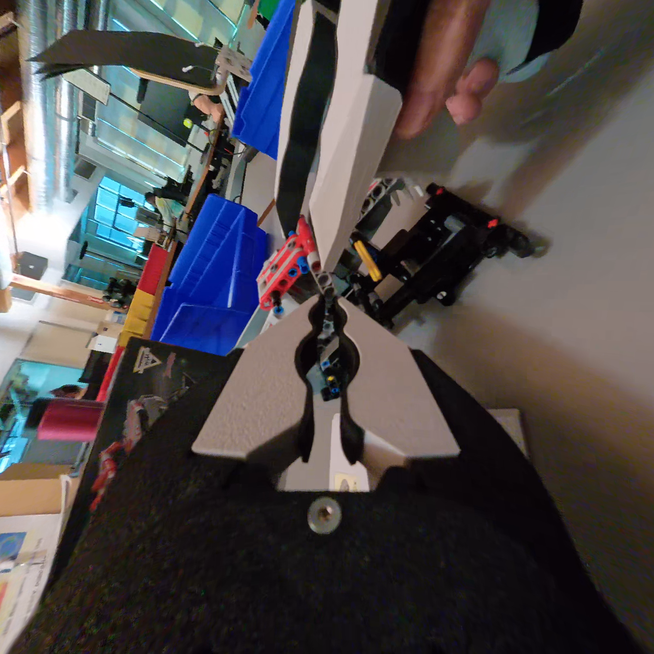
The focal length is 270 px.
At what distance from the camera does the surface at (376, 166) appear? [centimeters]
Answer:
Around 9.6 centimeters.
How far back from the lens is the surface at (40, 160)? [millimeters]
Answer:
That's 4831 millimeters.
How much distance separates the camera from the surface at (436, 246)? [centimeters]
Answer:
About 17.1 centimeters.
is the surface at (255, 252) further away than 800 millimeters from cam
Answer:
No.
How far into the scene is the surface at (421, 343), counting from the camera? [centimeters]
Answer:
About 17.3 centimeters from the camera.
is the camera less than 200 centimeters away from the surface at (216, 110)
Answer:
No.
